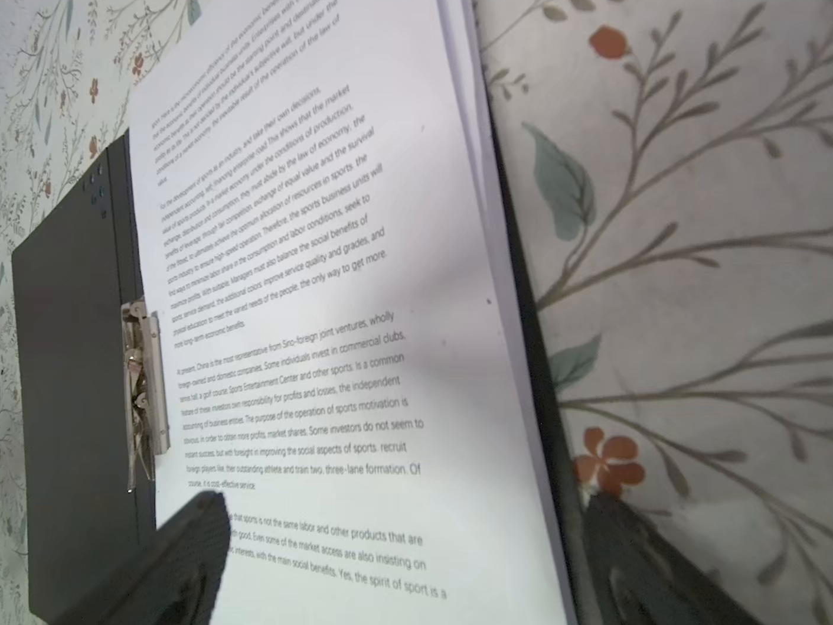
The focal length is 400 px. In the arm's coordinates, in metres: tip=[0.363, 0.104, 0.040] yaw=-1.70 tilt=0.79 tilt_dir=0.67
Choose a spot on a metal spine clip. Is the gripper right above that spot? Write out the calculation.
Metal spine clip: pixel (146, 404)
Where the gripper would land: (456, 478)
Error right in the picture: about -0.193 m
Error up in the picture: about -0.003 m
Picture right, in the arm's axes = (cos(yaw), sin(yaw)) = (cos(-1.70), sin(-1.70)) = (-0.129, -0.992)
Picture up, in the arm's axes = (-sin(yaw), cos(yaw)) = (0.992, -0.129)
Move = error right * picture right + error up * picture up = -0.193 * (-0.129, -0.992) + (-0.003) * (0.992, -0.129) = (0.022, 0.192) m
New position = tip + move = (0.363, 0.104) + (0.022, 0.192) = (0.385, 0.296) m
Length of the move = sqrt(0.022^2 + 0.192^2) = 0.193 m
Lined up (within 0.02 m)? 0.193 >= 0.02, so no
